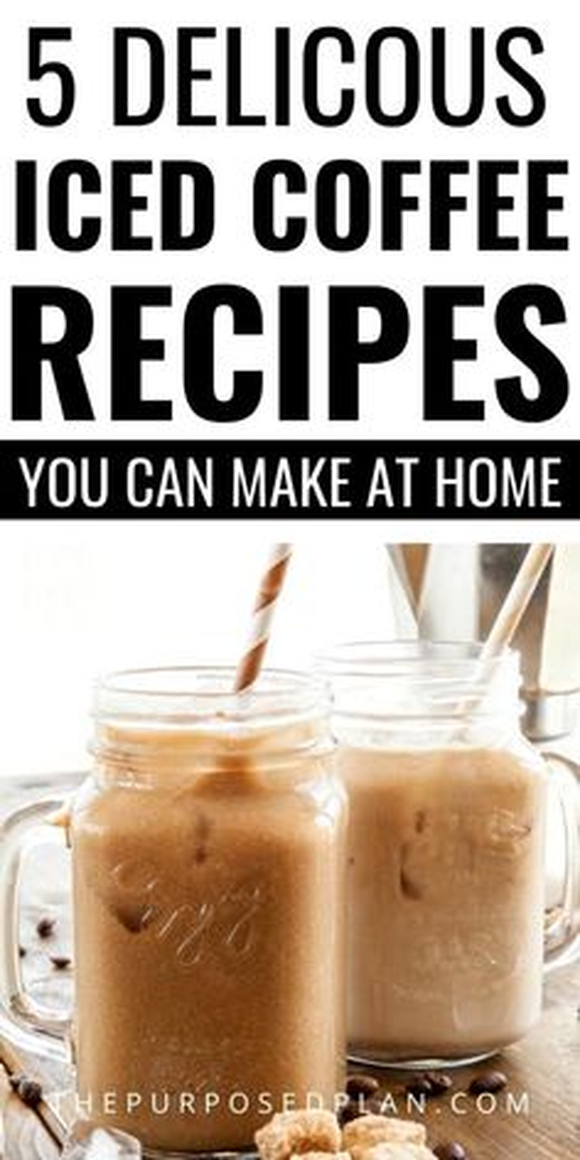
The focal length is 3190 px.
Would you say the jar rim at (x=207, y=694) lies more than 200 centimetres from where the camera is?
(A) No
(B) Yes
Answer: A
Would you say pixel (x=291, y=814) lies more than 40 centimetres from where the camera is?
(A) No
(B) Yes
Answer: B
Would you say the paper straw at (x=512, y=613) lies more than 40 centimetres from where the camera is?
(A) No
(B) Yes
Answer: B
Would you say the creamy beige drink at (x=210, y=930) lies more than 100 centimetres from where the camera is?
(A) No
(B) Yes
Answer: A
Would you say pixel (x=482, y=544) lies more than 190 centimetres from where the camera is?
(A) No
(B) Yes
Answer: A
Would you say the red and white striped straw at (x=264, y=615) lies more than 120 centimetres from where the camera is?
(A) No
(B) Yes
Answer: A
